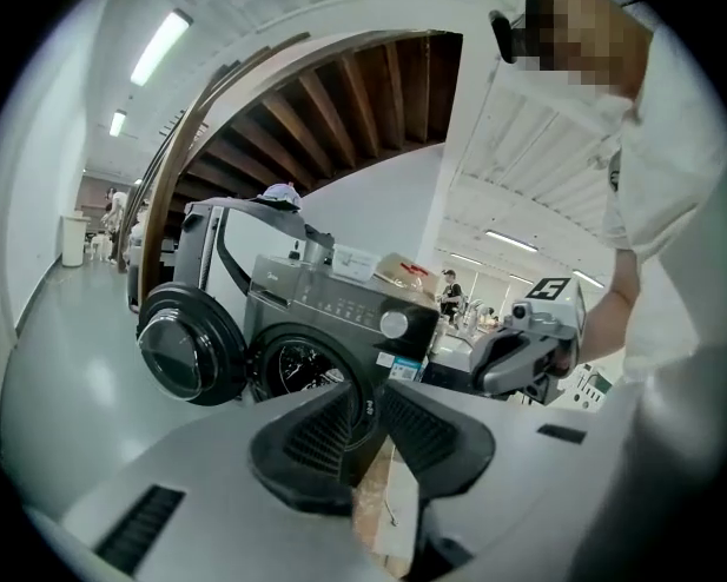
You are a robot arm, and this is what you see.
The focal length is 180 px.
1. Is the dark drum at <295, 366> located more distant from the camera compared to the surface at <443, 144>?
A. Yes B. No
B.
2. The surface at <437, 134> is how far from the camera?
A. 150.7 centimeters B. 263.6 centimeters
A.
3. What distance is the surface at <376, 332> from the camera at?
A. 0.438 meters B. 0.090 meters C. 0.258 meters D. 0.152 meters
A.
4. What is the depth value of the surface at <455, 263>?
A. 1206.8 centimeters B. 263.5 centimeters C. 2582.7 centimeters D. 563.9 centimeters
D.
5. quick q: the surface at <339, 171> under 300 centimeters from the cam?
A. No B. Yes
B.
